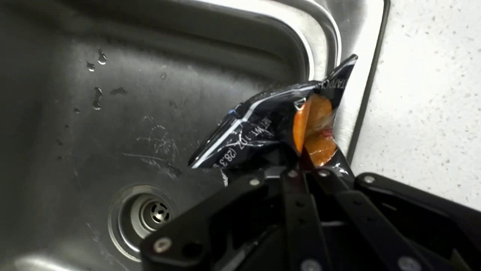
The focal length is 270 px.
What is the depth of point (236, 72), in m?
0.372
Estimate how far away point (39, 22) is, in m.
0.351
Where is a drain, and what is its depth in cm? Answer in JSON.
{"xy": [142, 209], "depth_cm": 44.5}
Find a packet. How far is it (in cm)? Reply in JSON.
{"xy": [278, 124], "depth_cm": 15.2}
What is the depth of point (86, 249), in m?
0.421
